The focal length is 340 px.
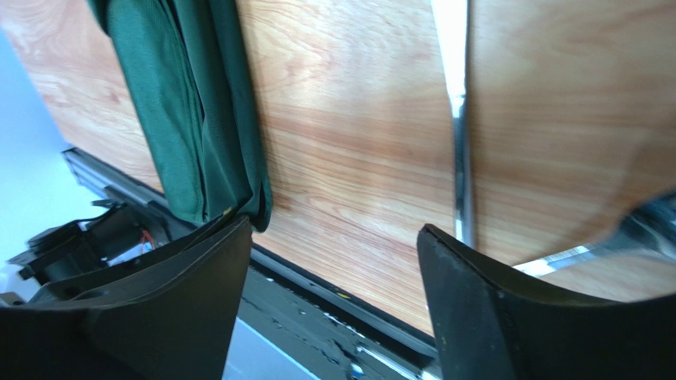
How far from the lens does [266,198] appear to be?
9.71 inches

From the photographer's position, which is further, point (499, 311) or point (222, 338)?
point (222, 338)

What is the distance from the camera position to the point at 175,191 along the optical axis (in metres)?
0.31

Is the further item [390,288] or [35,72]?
[35,72]

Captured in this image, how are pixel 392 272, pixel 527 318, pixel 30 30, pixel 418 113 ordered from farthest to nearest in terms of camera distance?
1. pixel 30 30
2. pixel 392 272
3. pixel 418 113
4. pixel 527 318

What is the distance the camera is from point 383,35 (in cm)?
14.0

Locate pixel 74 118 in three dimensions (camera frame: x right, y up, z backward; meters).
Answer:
(-0.395, 0.107, -0.512)

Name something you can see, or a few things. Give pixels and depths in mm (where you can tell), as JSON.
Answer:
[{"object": "slim silver utensil handle", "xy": [460, 166], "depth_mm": 143}, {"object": "napkin", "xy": [198, 119]}]

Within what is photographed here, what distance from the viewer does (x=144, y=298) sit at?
6.8 centimetres

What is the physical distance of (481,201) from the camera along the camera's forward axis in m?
0.15

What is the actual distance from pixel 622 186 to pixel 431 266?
0.07m

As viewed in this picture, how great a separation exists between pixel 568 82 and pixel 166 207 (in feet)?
1.49

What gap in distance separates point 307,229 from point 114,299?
18.3 centimetres

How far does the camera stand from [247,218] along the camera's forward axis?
0.815ft

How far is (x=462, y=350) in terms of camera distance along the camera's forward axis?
0.307 feet

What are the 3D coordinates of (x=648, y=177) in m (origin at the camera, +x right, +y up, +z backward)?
(0.099, 0.004, -0.107)

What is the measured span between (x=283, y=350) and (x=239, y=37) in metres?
0.34

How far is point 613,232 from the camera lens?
0.394 ft
